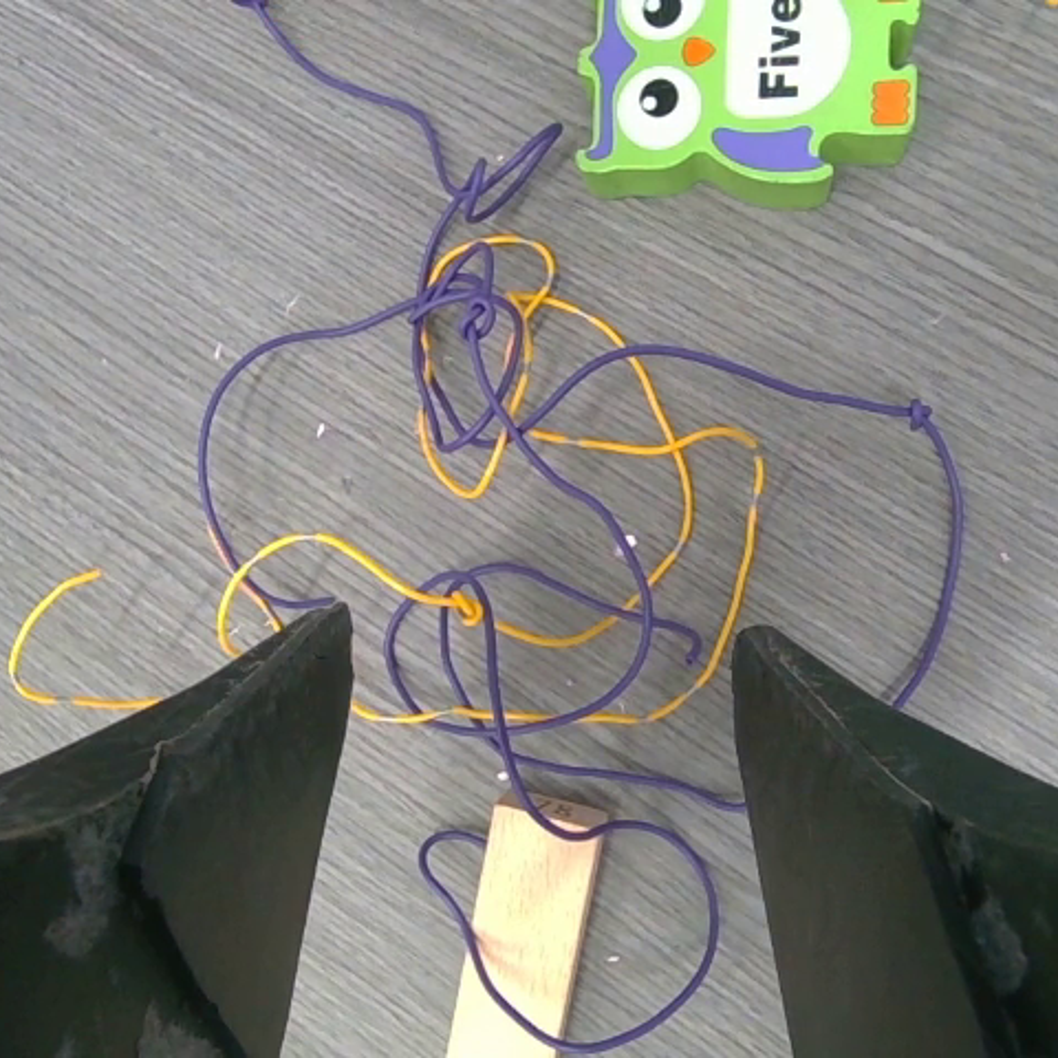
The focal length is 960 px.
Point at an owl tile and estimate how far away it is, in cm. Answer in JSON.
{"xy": [748, 89], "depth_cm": 19.6}
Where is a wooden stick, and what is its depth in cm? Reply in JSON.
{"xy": [541, 869], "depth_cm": 21.2}
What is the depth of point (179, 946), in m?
0.083
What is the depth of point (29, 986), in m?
0.061
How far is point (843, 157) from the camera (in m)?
0.204
